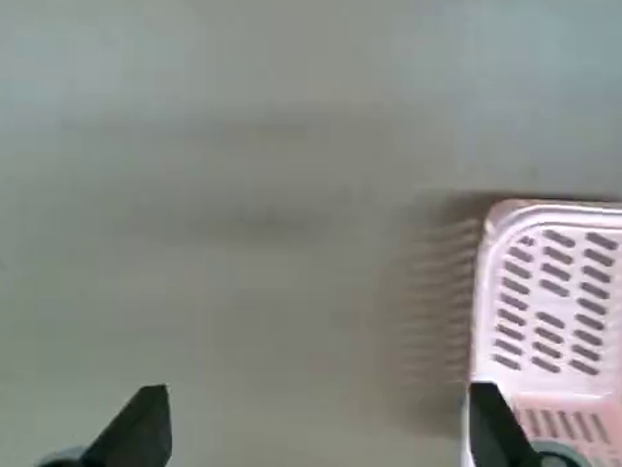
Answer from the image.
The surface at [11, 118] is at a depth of 0.588m.
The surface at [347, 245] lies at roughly 0.555m from the camera.
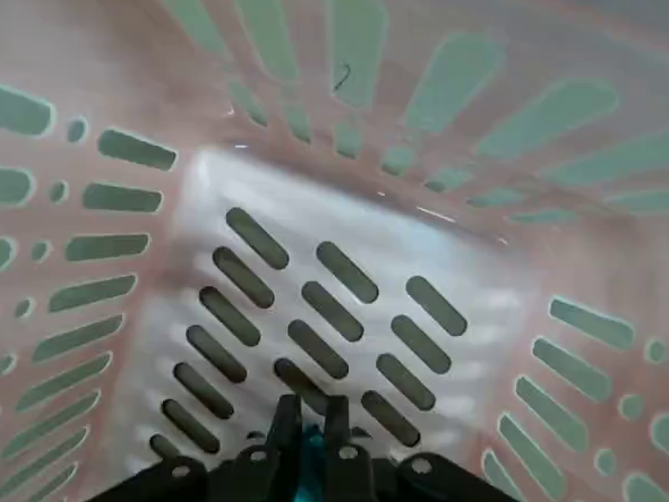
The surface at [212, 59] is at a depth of 0.106m.
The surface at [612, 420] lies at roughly 0.120m from the camera.
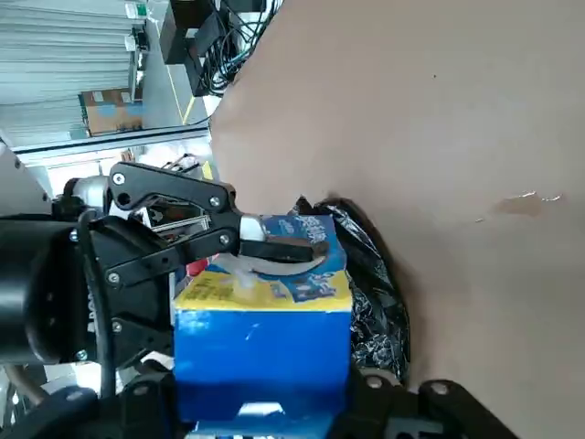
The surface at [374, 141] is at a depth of 0.574m.
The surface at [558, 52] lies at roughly 0.336m from the camera.
